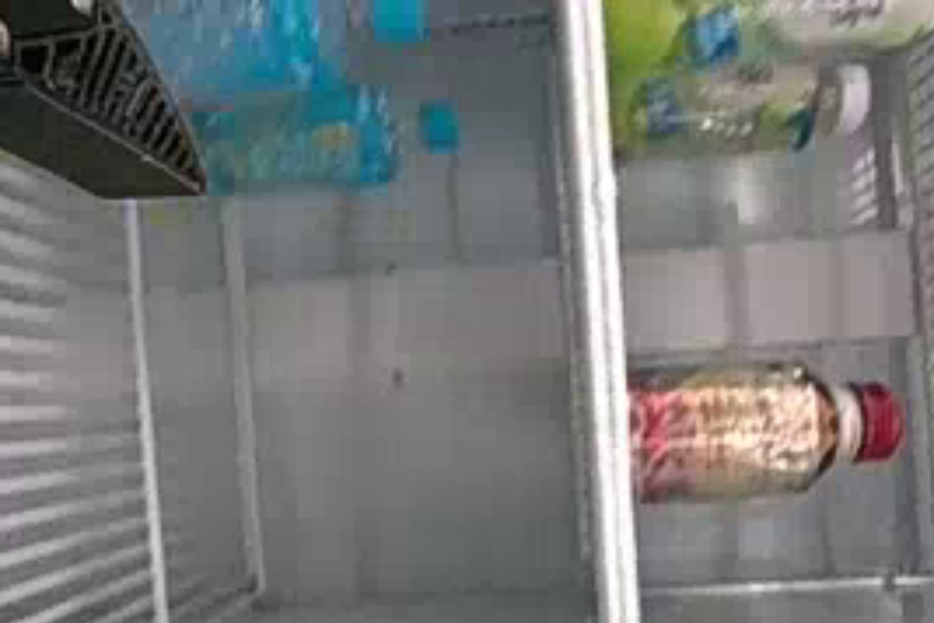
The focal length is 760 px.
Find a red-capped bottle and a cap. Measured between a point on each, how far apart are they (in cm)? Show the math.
Red-capped bottle: at (743, 428), depth: about 33.7 cm
Cap: at (883, 411), depth: about 34.4 cm
Difference in the image plane: about 6.7 cm
Depth difference = 34.4 - 33.7 = 0.7 cm
Straight-line distance = sqrt(difference in the image plane^2 + depth difference^2) = sqrt(6.7^2 + 0.7^2) = 6.7 cm
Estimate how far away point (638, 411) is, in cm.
34.3
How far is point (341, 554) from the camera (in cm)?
66.3
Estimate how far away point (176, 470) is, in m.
0.636
